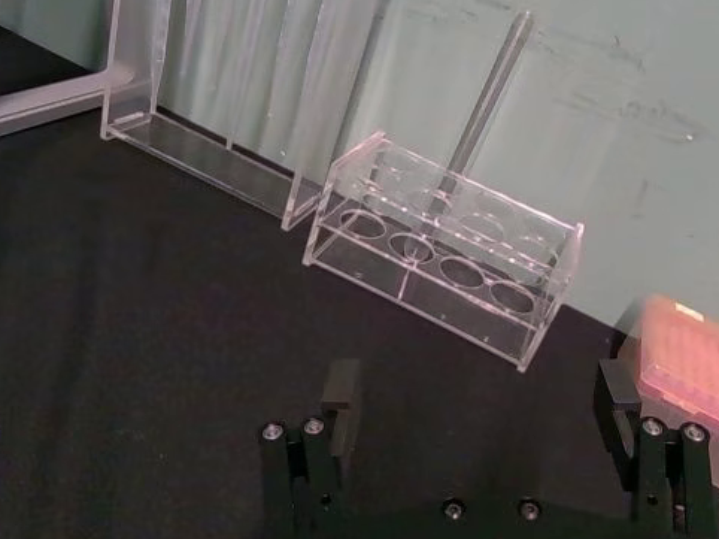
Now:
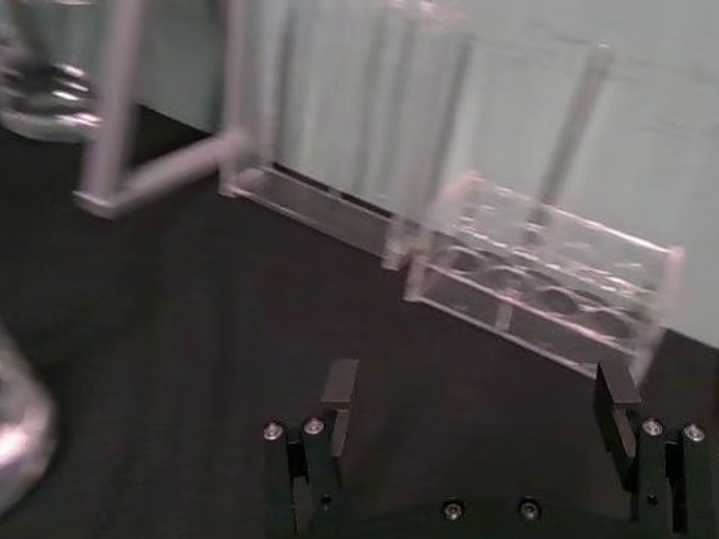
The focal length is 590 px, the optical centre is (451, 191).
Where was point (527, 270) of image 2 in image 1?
[431, 239]
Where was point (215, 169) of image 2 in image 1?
[89, 107]
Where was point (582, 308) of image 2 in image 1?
[485, 280]
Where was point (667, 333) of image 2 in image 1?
[562, 308]
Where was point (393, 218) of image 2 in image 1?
[289, 176]
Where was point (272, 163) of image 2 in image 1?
[158, 106]
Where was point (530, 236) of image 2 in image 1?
[436, 204]
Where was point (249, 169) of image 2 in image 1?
[132, 111]
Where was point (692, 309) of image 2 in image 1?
[591, 287]
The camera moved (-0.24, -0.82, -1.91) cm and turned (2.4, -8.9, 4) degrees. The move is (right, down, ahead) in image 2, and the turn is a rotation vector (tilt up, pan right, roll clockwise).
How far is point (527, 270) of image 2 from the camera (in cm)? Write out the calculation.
Same point in image 1: (431, 239)
Lens distortion: small
Without the rotation = (431, 239) rotated by (-2.4, 8.9, -4) degrees = (527, 263)
Parallax in y = 263 − 270 = -7 px, too small to triangulate
Depth by eye ≈ 44.3 cm
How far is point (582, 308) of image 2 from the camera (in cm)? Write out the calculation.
Same point in image 1: (485, 280)
Lens distortion: small
Without the rotation = (485, 280) rotated by (-2.4, 8.9, -4) degrees = (586, 302)
Parallax in y = 302 − 308 = -6 px, too small to triangulate
Depth by eye ≈ 42.1 cm
